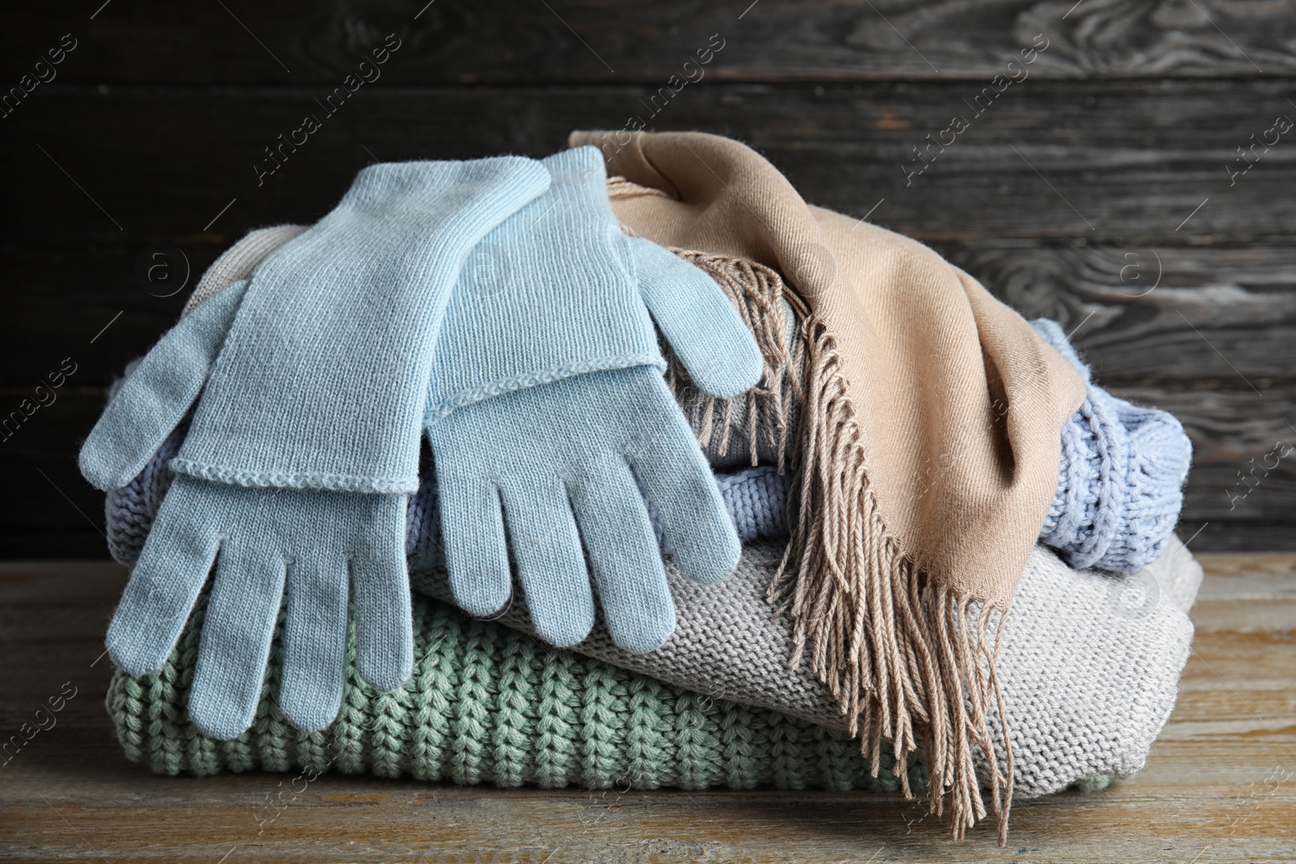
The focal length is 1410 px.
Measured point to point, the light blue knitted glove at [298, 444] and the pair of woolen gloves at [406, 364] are 5.0 cm apart.
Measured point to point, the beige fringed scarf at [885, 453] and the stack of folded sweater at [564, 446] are 12.6 cm apart.
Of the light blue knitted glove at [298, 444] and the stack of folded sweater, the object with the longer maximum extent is the stack of folded sweater.
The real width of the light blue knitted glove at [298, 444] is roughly 11.4 cm.
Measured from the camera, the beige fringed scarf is 54.8 cm away.
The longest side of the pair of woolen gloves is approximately 26.0 cm.
